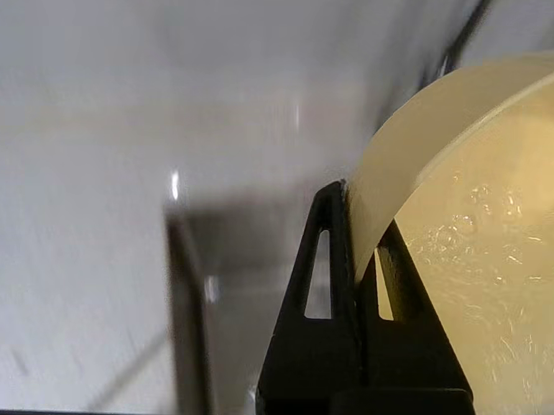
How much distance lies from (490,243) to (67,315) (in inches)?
12.63

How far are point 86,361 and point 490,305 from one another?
0.30 meters

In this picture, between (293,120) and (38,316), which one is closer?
(38,316)

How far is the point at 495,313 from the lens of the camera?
156 millimetres

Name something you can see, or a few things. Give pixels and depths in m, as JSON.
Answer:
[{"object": "yellow bowl", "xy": [526, 235], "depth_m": 0.157}]

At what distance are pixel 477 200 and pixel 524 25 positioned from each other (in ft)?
1.27

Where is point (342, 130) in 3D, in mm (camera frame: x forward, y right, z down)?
(464, 77, -89)

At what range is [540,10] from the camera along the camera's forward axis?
41.5 centimetres

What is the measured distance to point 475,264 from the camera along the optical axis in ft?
0.53

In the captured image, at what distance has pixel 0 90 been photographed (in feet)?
1.34

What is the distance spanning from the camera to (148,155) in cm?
41.9

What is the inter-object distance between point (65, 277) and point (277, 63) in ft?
0.96

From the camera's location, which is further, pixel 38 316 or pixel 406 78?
pixel 406 78

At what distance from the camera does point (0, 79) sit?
0.40m

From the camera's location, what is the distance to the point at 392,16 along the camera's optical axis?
0.41m

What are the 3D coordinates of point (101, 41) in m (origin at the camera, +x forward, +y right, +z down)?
(0.391, -0.163, -0.155)

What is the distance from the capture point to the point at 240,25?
39.7 centimetres
